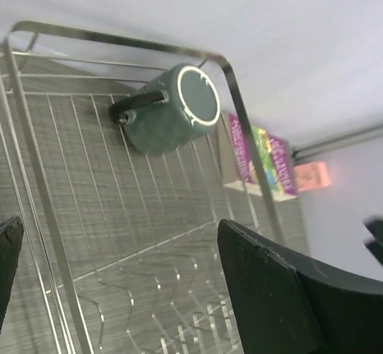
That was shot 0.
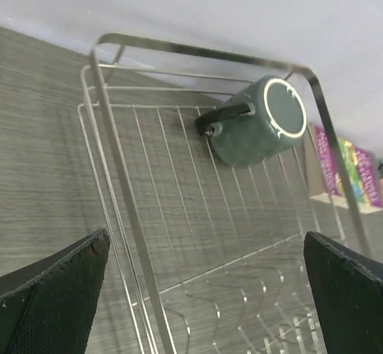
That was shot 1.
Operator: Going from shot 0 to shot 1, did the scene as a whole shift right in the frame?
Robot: yes
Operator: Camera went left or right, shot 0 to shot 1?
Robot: left
